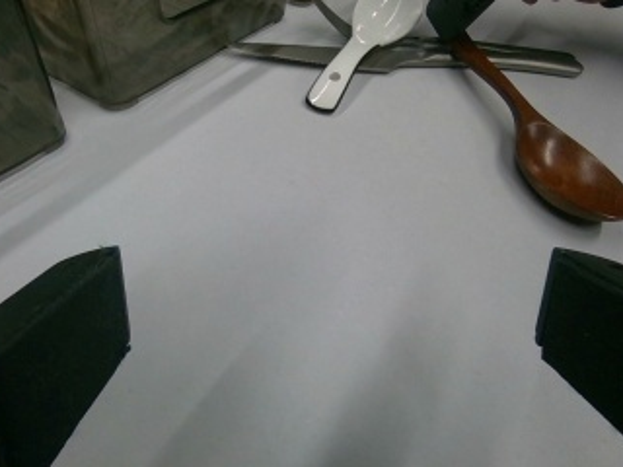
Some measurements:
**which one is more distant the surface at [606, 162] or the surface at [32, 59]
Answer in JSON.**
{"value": "surface at [606, 162]"}

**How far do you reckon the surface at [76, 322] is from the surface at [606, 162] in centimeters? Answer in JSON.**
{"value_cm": 26.0}

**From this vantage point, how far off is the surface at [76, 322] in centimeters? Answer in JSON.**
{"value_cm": 6.7}

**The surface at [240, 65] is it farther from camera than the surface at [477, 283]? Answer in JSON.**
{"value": true}

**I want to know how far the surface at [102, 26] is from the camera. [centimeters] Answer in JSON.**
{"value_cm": 17.0}

